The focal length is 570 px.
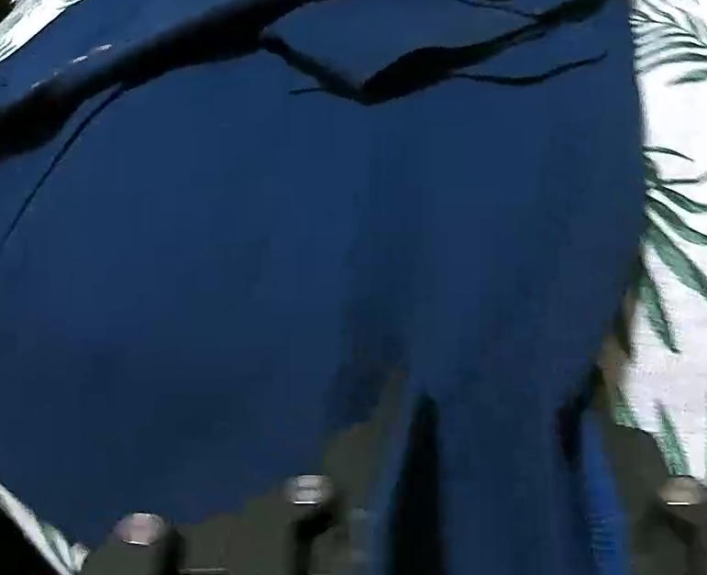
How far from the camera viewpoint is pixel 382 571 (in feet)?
0.222

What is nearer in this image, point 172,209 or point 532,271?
point 532,271

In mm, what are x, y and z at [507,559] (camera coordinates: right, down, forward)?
(28, 56, 105)

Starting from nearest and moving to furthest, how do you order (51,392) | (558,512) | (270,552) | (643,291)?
(270,552) < (558,512) < (643,291) < (51,392)

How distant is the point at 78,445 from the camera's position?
152mm

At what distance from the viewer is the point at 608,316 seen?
12.3 centimetres

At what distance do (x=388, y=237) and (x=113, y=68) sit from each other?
0.638 ft

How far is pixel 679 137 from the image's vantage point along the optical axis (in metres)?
0.155

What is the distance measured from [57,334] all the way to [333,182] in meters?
0.107

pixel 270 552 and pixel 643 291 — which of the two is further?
pixel 643 291

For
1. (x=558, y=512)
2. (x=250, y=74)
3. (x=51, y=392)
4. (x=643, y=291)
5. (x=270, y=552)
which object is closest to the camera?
(x=270, y=552)

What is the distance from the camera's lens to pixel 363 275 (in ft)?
0.498

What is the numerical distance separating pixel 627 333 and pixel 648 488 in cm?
6.0

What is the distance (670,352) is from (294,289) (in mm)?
98

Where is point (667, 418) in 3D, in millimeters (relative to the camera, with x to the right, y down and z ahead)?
(67, 31, 111)

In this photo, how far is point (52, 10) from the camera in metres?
0.449

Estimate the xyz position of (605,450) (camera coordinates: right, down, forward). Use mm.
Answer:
(39, 27, 84)

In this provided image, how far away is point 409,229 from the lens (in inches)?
6.13

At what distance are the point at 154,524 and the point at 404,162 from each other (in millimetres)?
128

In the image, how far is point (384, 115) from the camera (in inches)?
7.42

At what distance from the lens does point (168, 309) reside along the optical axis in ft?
0.543
